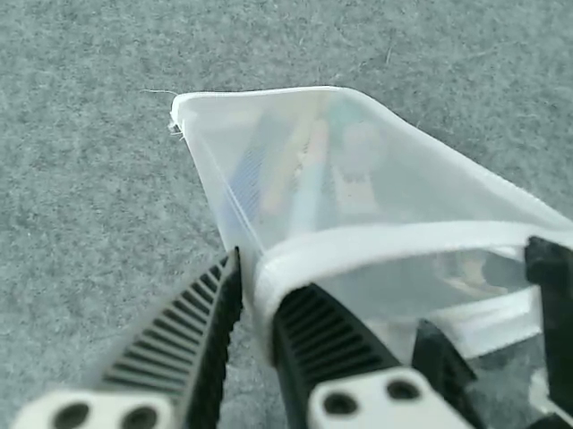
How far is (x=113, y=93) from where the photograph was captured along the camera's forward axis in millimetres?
271

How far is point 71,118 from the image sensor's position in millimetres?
268

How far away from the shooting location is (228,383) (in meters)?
0.252

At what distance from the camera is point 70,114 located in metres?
0.268

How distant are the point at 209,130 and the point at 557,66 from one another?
0.822 feet

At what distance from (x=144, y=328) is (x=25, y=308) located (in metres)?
0.207

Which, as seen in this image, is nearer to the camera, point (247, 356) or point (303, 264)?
point (303, 264)

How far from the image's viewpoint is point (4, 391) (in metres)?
0.244

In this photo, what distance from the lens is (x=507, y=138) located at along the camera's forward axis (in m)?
0.280

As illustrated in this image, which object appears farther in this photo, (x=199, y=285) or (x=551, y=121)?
(x=551, y=121)

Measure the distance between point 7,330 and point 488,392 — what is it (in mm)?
305

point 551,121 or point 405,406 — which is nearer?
point 405,406

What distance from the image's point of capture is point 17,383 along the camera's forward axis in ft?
0.801

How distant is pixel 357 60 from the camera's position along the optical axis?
28.4 centimetres

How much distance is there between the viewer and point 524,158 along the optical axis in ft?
0.917

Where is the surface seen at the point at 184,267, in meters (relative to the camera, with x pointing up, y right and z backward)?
(-0.032, -0.064, -0.259)

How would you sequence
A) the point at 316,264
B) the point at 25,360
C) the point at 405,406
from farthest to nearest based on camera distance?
the point at 25,360, the point at 316,264, the point at 405,406

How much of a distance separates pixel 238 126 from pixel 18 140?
0.143 metres

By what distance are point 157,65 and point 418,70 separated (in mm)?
180

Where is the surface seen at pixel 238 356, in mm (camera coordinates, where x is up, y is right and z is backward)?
(-88, -29, -254)

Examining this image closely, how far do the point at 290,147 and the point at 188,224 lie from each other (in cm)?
8.4

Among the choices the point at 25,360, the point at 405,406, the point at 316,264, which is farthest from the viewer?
the point at 25,360

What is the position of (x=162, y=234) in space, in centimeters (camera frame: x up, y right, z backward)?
(-1.1, -7.9, -26.1)
